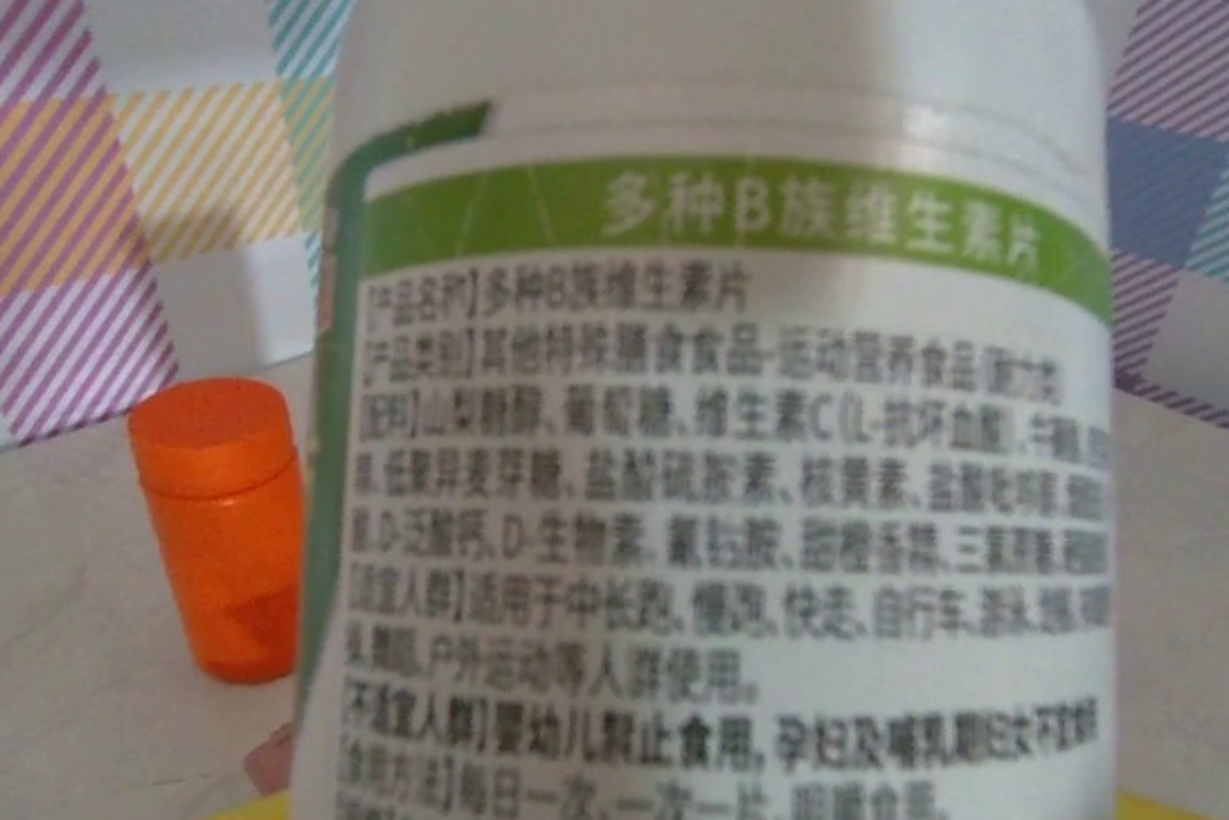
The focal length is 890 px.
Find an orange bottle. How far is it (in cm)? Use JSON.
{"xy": [212, 442], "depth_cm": 28.8}
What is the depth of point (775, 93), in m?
0.046
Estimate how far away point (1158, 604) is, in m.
0.430
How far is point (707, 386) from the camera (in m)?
0.045
